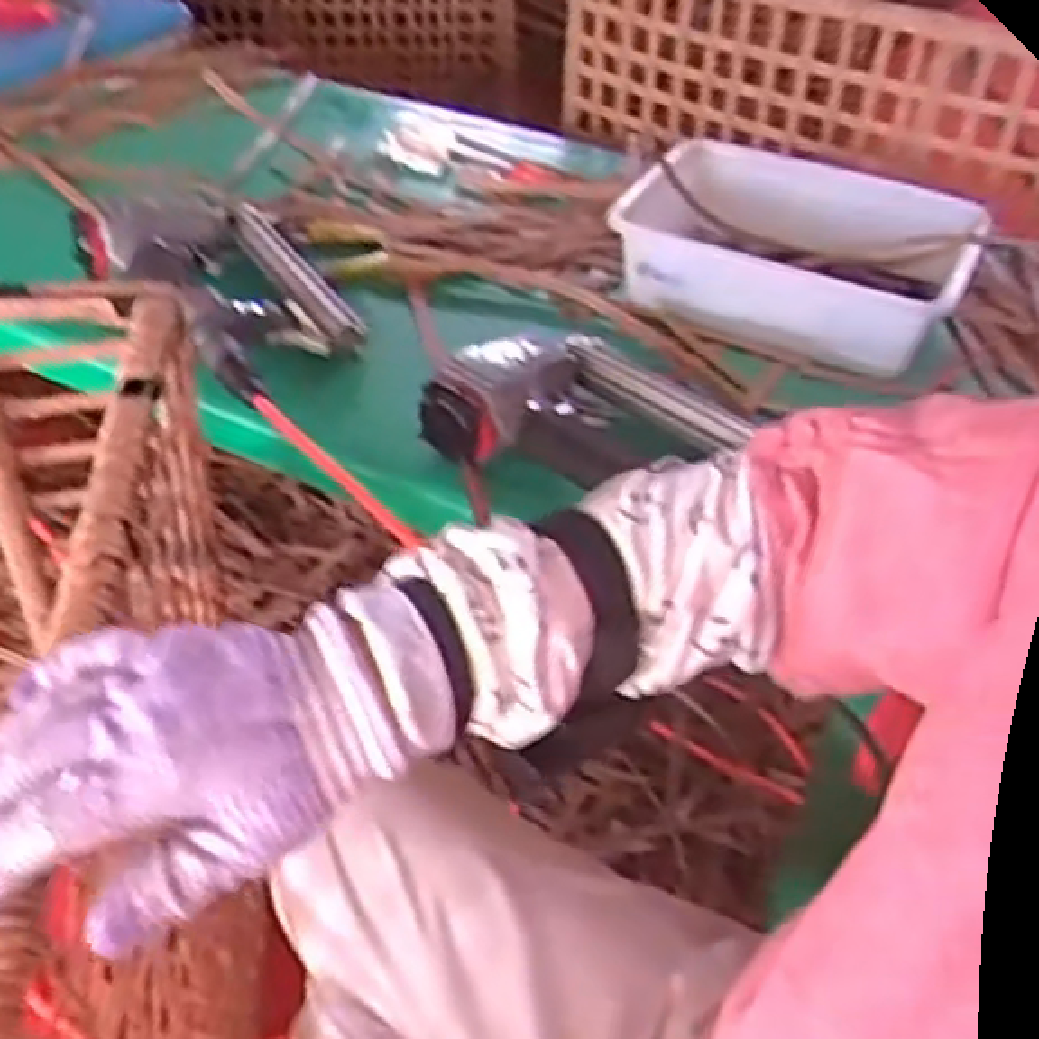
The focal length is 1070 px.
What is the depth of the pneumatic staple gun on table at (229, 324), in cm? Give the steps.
Edges: (70, 216), (364, 339)
True span ~ 25.2 cm
Apparent span = sqrt((364 - 70)**2 + (339 - 216)**2) = 319 px
Depth = focal length * true span / apparent span = 1070 * 25.2 / 319 = 84.5 cm
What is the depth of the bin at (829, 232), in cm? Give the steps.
Edges: (611, 205), (960, 299)
True span ~ 29.4 cm
Apparent span = sqrt((960 - 611)**2 + (299 - 205)**2) = 361 px
Depth = focal length * true span / apparent span = 1070 * 29.4 / 361 = 87.1 cm
